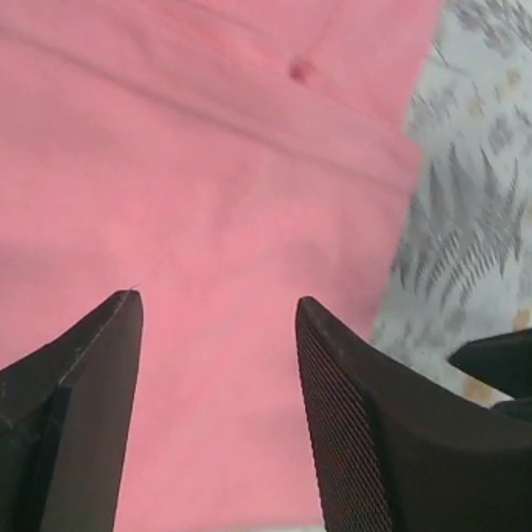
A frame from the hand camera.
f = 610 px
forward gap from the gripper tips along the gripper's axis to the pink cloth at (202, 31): 13 cm.
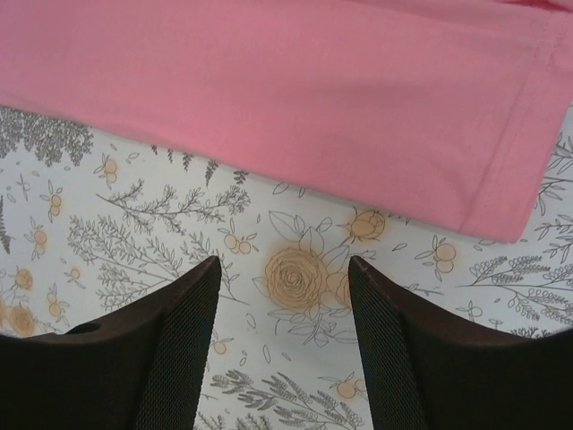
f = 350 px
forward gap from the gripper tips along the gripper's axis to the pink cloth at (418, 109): 8 cm.
